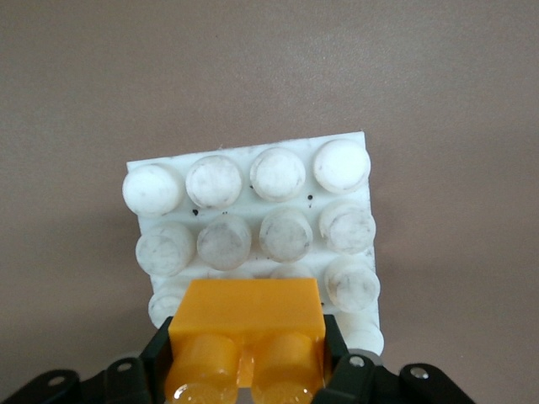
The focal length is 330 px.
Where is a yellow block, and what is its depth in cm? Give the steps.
Location: (242, 332)
Endpoints: (171, 341), (322, 341)
Size in the image = 322 - 171 = 151 px
Actual size ≈ 6.0 cm
Depth = focal length · actual size / size in the image = 330 · 6.0 / 151 = 13.1 cm
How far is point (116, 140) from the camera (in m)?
0.176
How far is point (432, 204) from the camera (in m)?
0.180
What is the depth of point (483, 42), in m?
0.165
